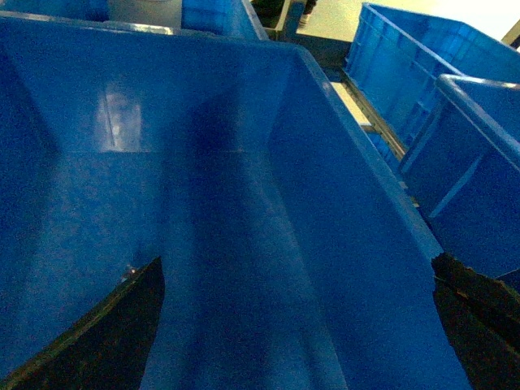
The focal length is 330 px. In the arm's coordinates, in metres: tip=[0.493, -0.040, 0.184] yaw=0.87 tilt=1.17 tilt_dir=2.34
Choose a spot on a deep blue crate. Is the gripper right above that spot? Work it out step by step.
Deep blue crate: at (459, 168)
Where the gripper would land: (222, 382)
Offset right in the image ≈ 0.300 m
Offset up in the image ≈ 0.252 m
Image right, in the arm's axes = (cos(yaw), sin(yaw)) = (cos(0.87), sin(0.87)) = (0.645, 0.764)
Image up, in the arm's axes = (-sin(yaw), cos(yaw)) = (-0.764, 0.645)
Move = offset right · image right + offset up · image up = 0.300 · (0.645, 0.764) + 0.252 · (-0.764, 0.645) = (0.001, 0.392) m
Target = tip + move = (0.493, -0.040) + (0.001, 0.392) = (0.494, 0.352) m
Distance to move = √(0.001² + 0.392²) = 0.392 m
Lined up (within 0.02 m)? 0.392 ≥ 0.02, so no
